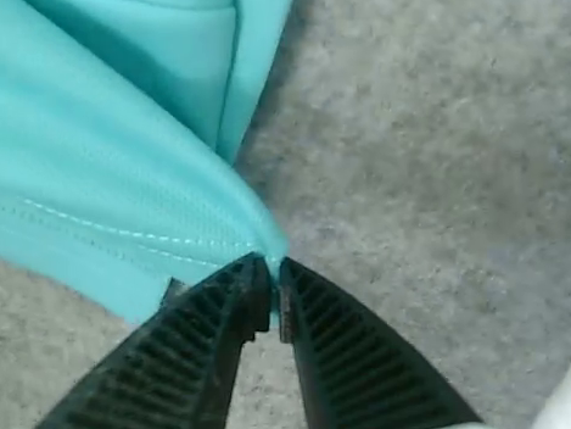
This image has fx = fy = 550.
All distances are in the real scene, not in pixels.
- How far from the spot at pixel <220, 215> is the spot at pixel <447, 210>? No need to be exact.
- ~6 centimetres
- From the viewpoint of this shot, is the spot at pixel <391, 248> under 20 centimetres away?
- yes
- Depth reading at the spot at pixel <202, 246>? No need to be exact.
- ~14 centimetres
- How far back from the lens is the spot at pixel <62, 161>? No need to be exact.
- ~13 centimetres
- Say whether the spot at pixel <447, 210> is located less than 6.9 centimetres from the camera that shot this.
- no
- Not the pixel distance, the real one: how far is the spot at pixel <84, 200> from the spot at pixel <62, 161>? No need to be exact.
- ~1 centimetre
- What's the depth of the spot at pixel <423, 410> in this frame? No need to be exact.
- ~9 centimetres
